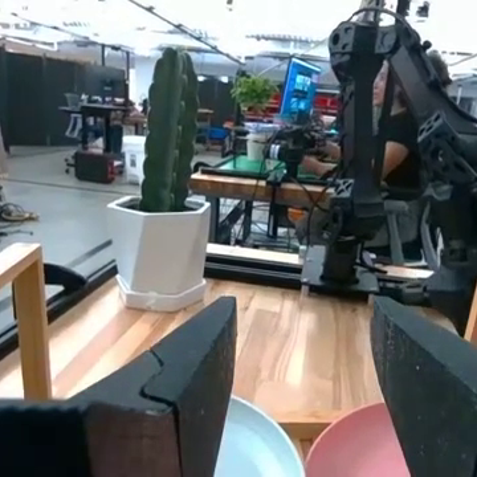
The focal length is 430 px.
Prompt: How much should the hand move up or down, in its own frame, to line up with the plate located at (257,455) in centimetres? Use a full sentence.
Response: In the tool frame, the up-or-down offset from the tool line to the plate located at (257,455) is 21.4 cm down.

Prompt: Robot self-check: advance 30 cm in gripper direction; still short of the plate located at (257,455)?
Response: Nope.

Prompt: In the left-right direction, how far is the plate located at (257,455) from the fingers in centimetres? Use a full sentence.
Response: Taken left-right from the claw, the plate located at (257,455) is located 2.1 cm to the left.

